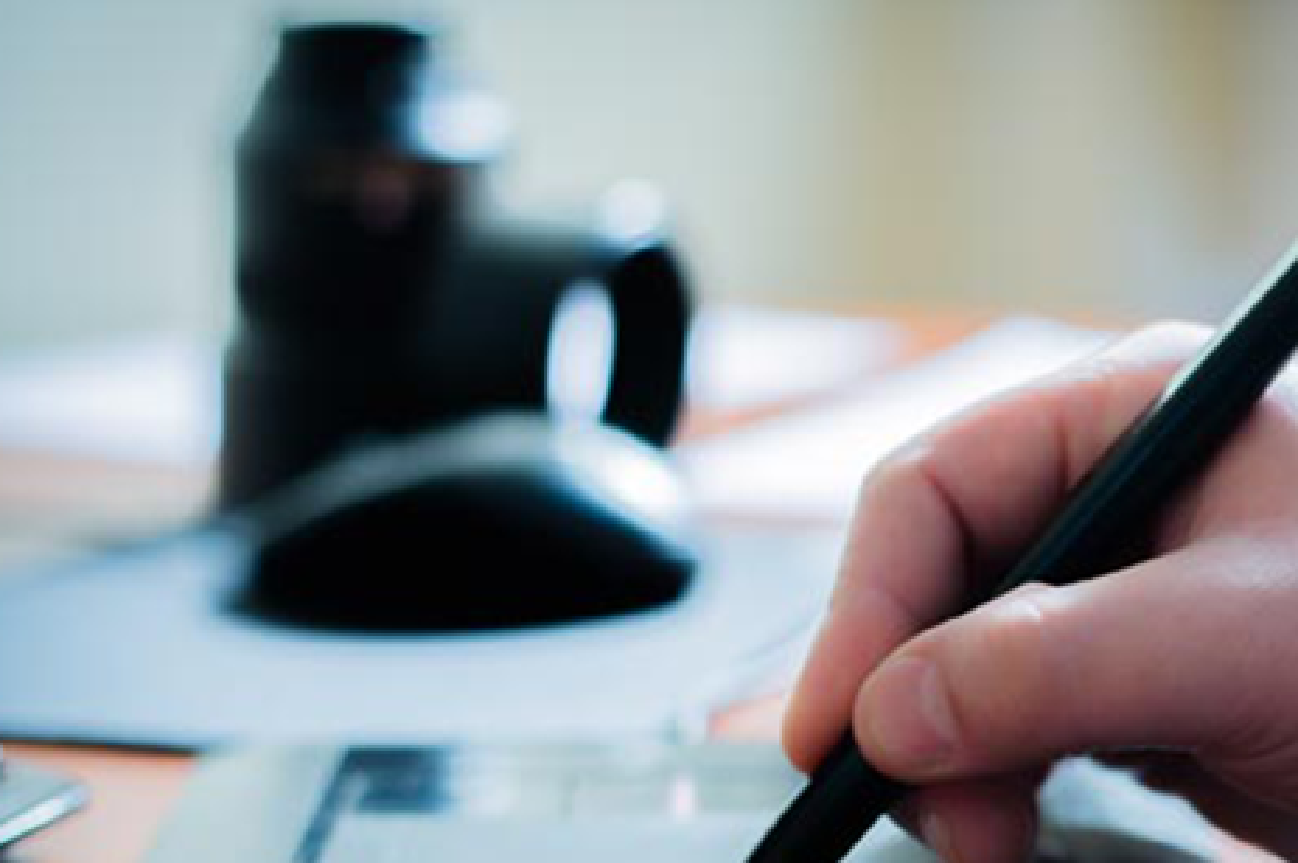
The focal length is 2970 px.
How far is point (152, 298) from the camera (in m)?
1.051
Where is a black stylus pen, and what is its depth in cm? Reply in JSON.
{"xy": [1105, 508], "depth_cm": 45.9}
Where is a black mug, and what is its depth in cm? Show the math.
Pixel: (407, 270)
Opposite edges: (239, 163), (671, 432)
Size in pixels = √((671 - 239)² + (432 - 163)²) = 509 px
Real size ≈ 12.3 cm
Distance = focal length · real size / size in pixels = 2970 · 12.3 / 509 = 71.8 cm
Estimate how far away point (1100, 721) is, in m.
0.439
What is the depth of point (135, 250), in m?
1.034
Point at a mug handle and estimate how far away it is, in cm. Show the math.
Pixel: (649, 340)
Opposite edges: (649, 242), (649, 441)
Size in pixels = 441 - 242 = 199 px
Real size ≈ 5.0 cm
Distance = focal length · real size / size in pixels = 2970 · 5.0 / 199 = 74.6 cm
